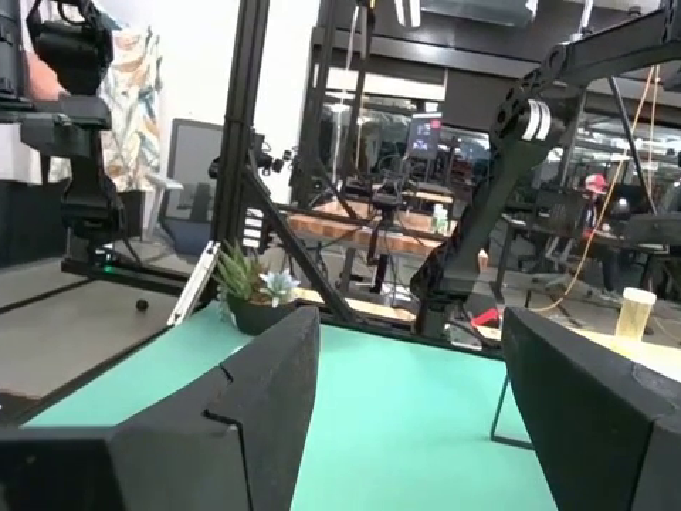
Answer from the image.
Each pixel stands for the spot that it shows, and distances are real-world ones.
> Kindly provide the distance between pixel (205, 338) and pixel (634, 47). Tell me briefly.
The distance is about 60.4 cm.
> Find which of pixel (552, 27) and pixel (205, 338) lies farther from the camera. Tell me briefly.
Looks like pixel (552, 27).
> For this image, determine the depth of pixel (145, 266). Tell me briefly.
Estimated at 75.9 cm.
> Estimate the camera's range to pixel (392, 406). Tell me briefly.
Maybe 57.0 cm.
